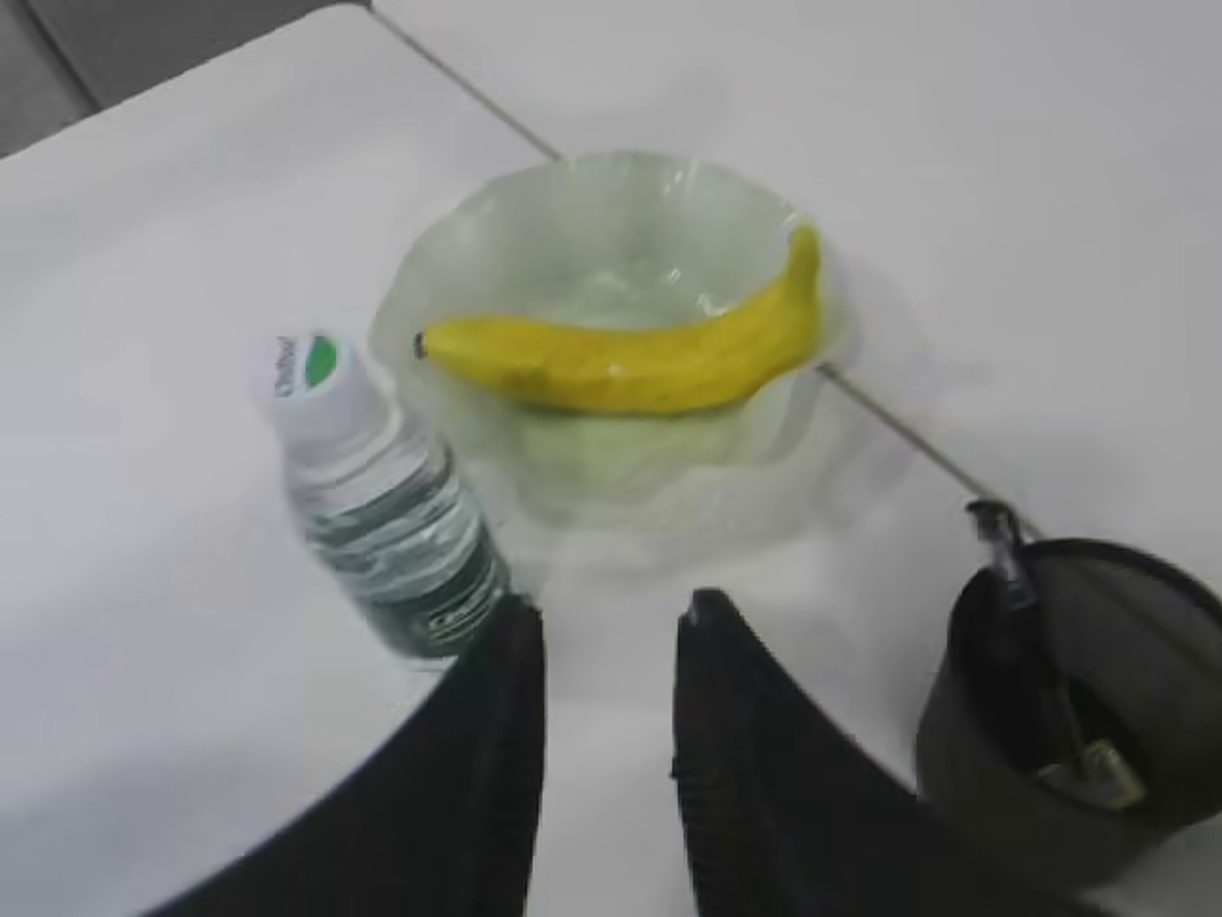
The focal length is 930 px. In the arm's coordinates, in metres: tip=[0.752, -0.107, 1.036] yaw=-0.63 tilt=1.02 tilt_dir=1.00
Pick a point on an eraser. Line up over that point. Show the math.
Eraser: pixel (1093, 770)
Spot straight below the gripper: (670, 891)
Gap right in the picture ~ 0.149 m
Gap up in the picture ~ 0.030 m
Picture right, in the arm's axes = (cos(yaw), sin(yaw)) = (cos(-0.63), sin(-0.63)) = (0.808, -0.589)
Picture up, in the arm's axes = (-sin(yaw), cos(yaw)) = (0.589, 0.808)
Move = gap right * picture right + gap up * picture up = 0.149 * (0.808, -0.589) + 0.030 * (0.589, 0.808) = (0.138, -0.064) m
Goal = tip + move = (0.752, -0.107) + (0.138, -0.064) = (0.890, -0.171) m
Length of the move = sqrt(0.138**2 + (-0.064)**2) = 0.152 m
Already lined up (within 0.02 m)? 0.152 >= 0.02, so no
